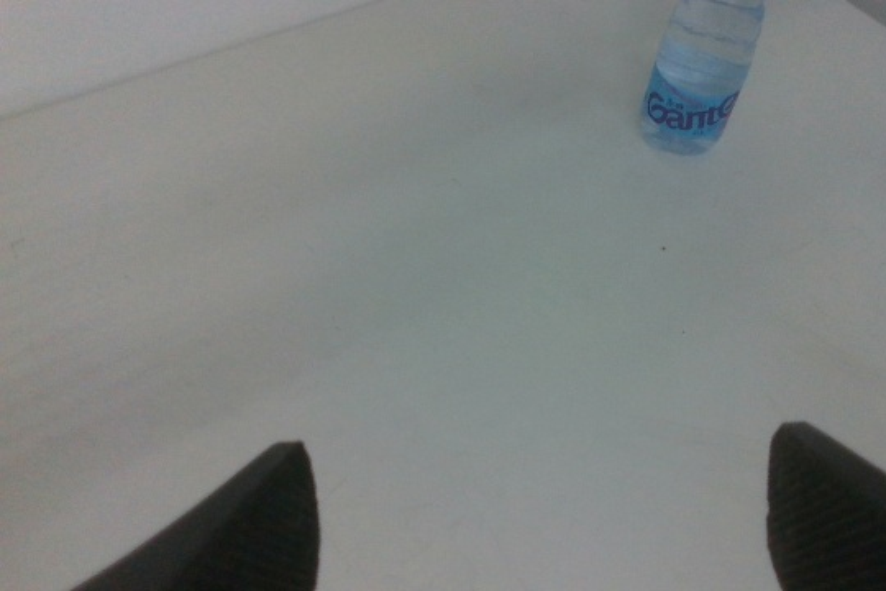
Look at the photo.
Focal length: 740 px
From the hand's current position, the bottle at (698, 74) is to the right.
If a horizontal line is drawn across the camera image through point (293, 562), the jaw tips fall above it.
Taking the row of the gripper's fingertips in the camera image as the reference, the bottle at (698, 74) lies above it.
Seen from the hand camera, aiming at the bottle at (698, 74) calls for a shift up.
